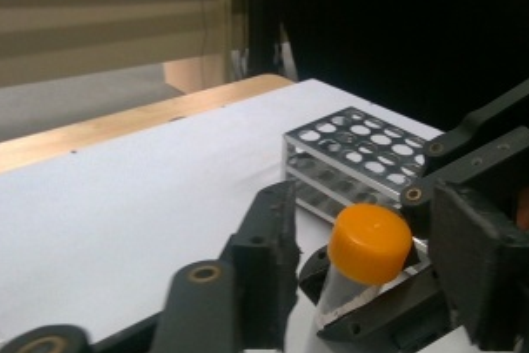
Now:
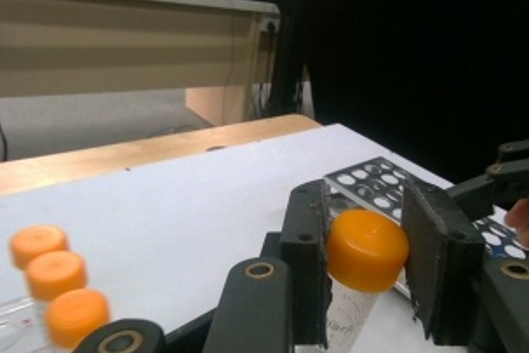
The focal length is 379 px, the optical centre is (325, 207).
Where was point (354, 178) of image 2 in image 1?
[319, 133]
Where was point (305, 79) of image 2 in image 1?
[283, 39]
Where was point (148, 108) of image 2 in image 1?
[127, 89]
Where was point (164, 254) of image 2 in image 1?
[113, 241]
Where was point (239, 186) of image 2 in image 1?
[200, 157]
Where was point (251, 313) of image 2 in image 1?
on the gripper
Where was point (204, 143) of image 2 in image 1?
[165, 115]
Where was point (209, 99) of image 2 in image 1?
[189, 73]
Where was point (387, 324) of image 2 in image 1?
hidden
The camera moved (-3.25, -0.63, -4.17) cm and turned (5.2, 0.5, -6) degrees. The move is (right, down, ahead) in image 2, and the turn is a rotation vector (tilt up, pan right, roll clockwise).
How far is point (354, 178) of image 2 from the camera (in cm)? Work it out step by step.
Same point in image 1: (319, 133)
Lens distortion: small
Without the rotation = (319, 133) rotated by (-5.2, -0.5, 6) degrees = (322, 168)
Shift in x = 322 − 354 = -32 px
Pixels from centre = 322 − 325 = -3 px
Depth = (focal length × move right − pixels from centre × move ahead) / shift = (379 × (-3.25) − (-3) × (-4.17)) / (-32) = (-1231.75 − 12.51) / (-32) = -1244.26 / (-32) = 38.9 cm
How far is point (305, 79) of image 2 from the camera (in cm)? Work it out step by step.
Same point in image 1: (283, 39)
Lens distortion: small
Without the rotation = (283, 39) rotated by (-5.2, -0.5, 6) degrees = (297, 75)
Shift in x = 297 − 305 = -8 px, too small to triangulate
Depth ≈ 161.6 cm
